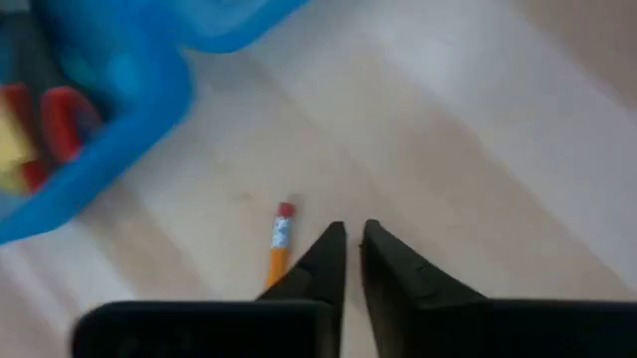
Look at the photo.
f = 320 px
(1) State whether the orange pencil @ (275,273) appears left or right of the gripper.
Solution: Should be left.
